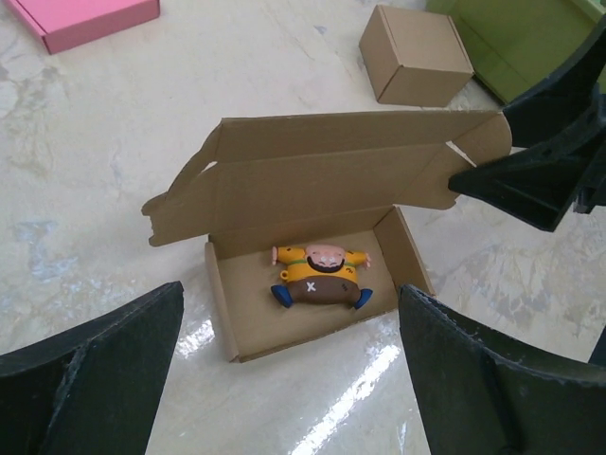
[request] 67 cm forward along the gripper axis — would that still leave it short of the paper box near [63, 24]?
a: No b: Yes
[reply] a
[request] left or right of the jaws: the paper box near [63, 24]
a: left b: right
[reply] a
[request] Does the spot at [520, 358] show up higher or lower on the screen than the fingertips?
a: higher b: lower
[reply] b
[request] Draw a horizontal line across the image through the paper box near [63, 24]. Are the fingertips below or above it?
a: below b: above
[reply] a
